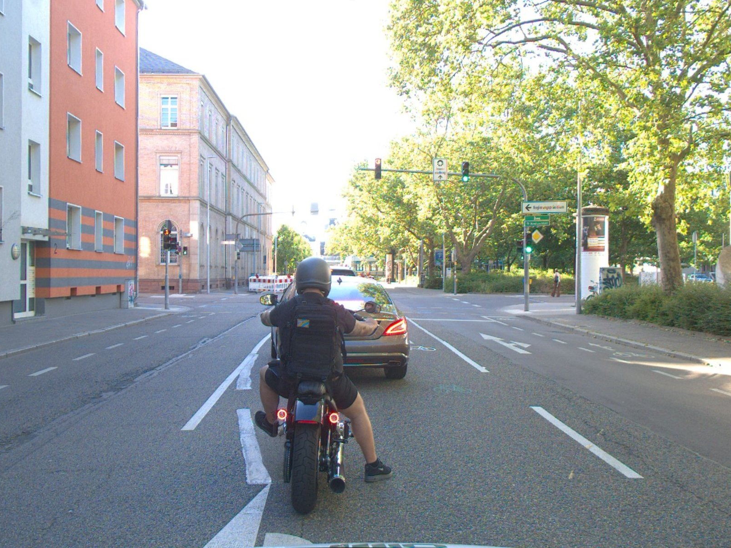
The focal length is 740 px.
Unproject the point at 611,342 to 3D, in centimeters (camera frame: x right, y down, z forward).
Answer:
(581, 155, 1761)

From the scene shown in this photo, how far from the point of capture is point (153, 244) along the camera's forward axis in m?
47.8

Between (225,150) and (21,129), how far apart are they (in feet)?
133

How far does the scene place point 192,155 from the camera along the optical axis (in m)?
47.8

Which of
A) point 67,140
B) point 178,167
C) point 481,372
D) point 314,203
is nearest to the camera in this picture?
point 481,372

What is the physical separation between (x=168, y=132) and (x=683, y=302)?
36788 mm

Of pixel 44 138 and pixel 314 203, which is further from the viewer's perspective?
pixel 314 203

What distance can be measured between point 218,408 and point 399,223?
7089 cm

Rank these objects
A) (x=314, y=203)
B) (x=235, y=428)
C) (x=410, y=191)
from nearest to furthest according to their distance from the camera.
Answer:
1. (x=235, y=428)
2. (x=314, y=203)
3. (x=410, y=191)

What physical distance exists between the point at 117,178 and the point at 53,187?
6.50 metres

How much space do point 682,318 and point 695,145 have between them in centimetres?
549

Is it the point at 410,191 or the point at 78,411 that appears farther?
the point at 410,191

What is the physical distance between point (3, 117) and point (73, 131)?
18.9ft

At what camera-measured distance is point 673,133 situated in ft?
69.5

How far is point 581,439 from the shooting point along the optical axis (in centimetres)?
701

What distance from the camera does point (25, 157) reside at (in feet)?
65.4

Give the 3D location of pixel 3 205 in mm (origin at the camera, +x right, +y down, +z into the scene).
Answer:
(-9180, -1652, 18489)

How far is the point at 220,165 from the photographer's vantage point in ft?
189

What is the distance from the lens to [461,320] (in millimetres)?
24088

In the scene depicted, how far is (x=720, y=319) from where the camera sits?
56.6 feet

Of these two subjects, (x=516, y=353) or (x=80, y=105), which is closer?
(x=516, y=353)

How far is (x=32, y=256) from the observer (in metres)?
21.4

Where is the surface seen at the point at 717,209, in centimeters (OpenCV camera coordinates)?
(1028, -179, 2179)
